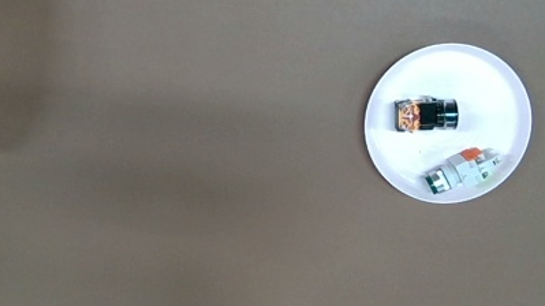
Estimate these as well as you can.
lens-to-white plate at (452, 71) distance: 60.1 cm
the white plate at (452, 71) physical width: 18.5 cm
